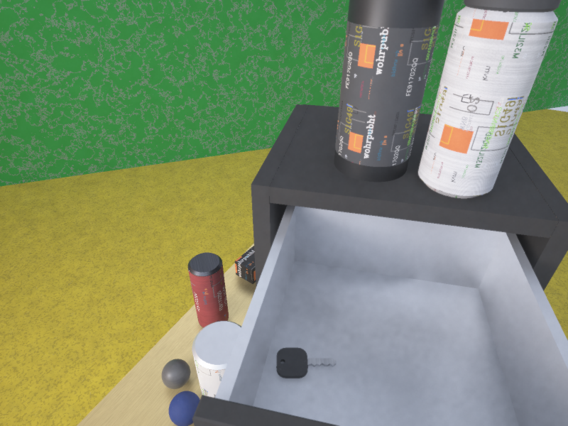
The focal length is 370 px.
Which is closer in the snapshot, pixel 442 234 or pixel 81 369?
pixel 442 234

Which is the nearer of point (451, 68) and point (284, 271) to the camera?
point (451, 68)

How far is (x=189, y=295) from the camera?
180.5 centimetres

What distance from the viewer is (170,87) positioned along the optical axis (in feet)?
8.695

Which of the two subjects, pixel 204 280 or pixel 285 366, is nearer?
pixel 285 366

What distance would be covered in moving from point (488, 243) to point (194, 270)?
0.392 metres

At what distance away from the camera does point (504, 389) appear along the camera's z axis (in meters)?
0.284

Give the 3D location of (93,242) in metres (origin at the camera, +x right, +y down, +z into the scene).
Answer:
(-1.109, 0.171, 2.129)

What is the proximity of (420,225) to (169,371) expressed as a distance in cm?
40.1

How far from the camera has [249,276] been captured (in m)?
0.704

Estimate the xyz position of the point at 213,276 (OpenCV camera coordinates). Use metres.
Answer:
(-0.107, 0.096, 0.554)

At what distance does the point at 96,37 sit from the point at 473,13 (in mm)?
2673

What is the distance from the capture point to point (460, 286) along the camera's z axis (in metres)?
0.373

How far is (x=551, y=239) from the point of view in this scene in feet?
0.942

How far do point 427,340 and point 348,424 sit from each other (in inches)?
4.15

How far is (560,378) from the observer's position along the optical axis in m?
0.222

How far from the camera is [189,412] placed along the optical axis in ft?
1.562
